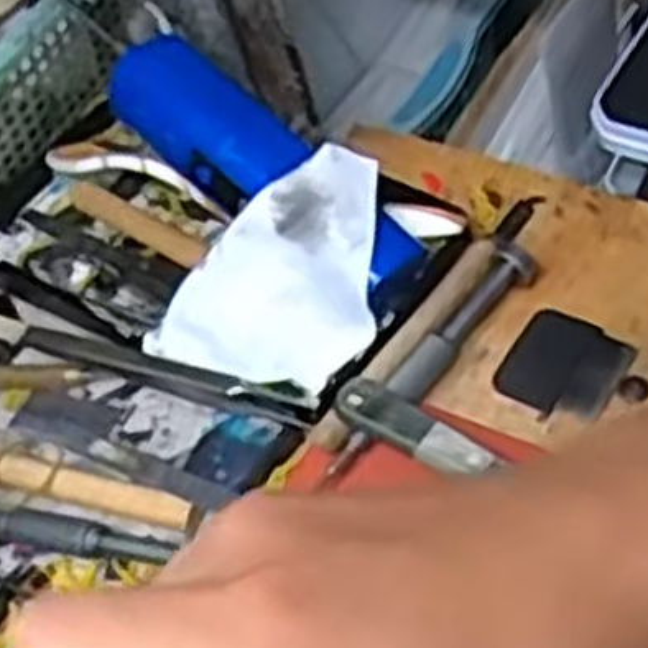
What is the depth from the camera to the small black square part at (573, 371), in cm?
47.1
